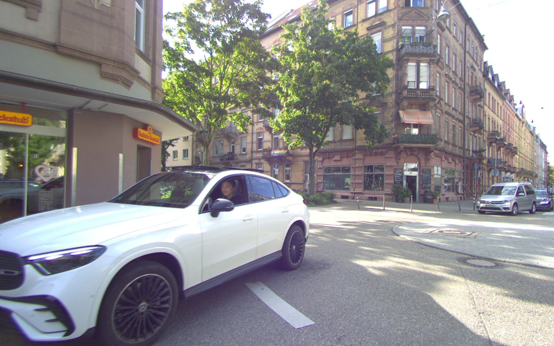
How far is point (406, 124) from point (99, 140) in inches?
943

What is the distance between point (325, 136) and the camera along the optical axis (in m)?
29.7

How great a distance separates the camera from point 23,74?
548 centimetres

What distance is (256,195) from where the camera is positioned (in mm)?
4269

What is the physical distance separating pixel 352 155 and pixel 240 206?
24719 mm

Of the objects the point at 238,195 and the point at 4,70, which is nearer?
the point at 238,195

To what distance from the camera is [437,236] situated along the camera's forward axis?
7646 millimetres

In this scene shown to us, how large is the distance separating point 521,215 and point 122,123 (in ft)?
56.7

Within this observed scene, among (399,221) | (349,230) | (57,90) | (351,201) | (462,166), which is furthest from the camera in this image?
(462,166)

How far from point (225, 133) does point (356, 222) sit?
3262 centimetres

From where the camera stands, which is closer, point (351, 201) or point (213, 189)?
point (213, 189)

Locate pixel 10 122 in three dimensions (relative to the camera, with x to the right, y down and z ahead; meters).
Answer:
(-5.80, -1.06, 6.65)

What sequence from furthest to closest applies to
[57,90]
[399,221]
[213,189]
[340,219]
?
[340,219] → [399,221] → [57,90] → [213,189]

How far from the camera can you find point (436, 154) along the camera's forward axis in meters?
26.4

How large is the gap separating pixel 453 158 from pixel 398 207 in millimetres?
15668

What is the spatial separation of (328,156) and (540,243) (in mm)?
22845

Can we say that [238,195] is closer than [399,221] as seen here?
Yes

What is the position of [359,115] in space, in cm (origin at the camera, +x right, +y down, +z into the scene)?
(604, -405, 2200)

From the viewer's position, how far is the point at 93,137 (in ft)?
24.1

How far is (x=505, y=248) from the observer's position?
21.0 feet

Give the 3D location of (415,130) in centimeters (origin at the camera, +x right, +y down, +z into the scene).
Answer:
(1171, -343, 2554)

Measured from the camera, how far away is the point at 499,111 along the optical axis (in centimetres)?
4936

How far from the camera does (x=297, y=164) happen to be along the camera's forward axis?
105 feet
